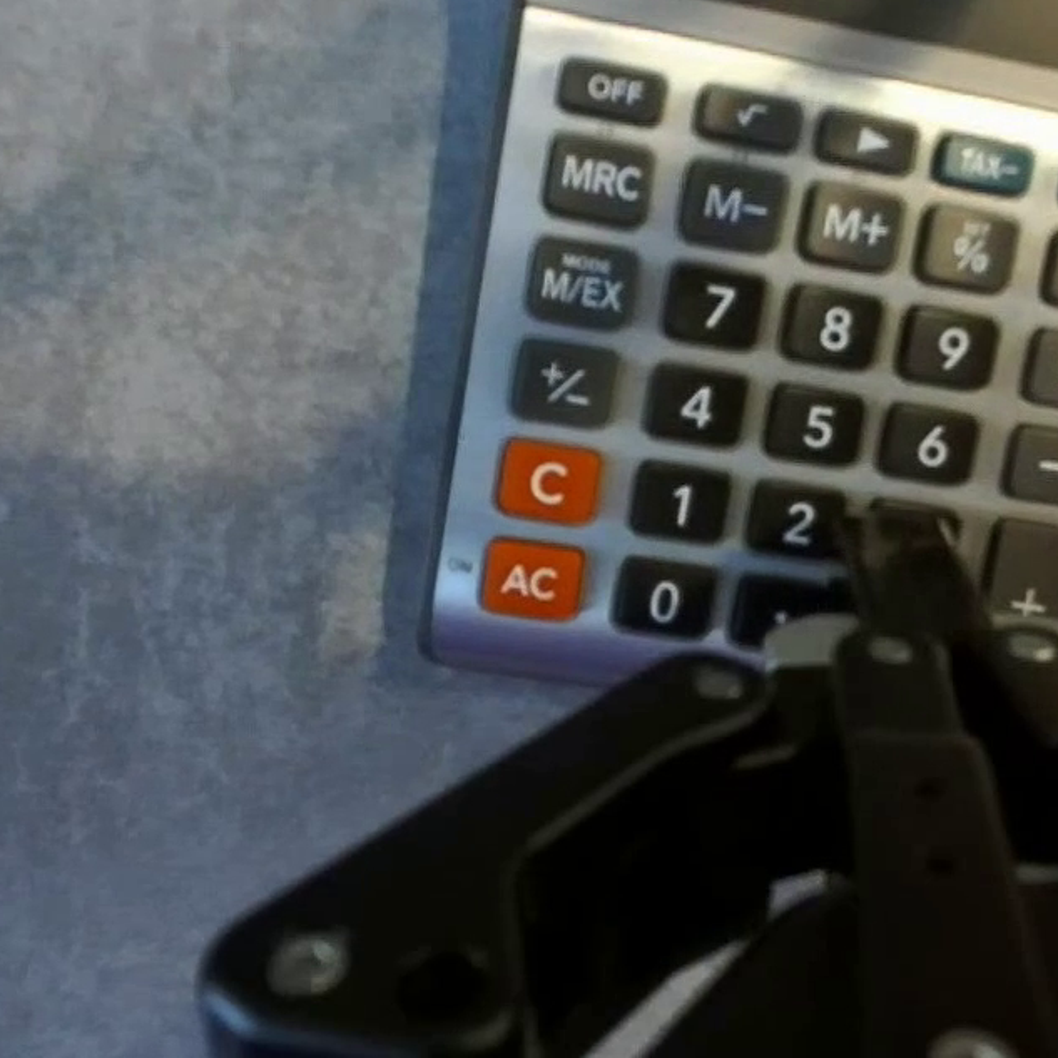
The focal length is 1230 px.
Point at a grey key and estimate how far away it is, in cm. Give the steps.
Position in the image: (565, 370)
Opposite edges: (513, 376), (612, 391)
Apparent span = √((612 - 513)² + (391 - 376)²) = 100 px
Actual span ≈ 1.4 cm
Depth = focal length · actual span / apparent span = 1230 · 1.4 / 100 = 17.2 cm
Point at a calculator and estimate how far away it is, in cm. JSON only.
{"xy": [878, 61], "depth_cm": 17.0}
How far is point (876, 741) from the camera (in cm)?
10.4
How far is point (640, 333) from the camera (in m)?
0.172
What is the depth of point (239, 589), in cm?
18.3
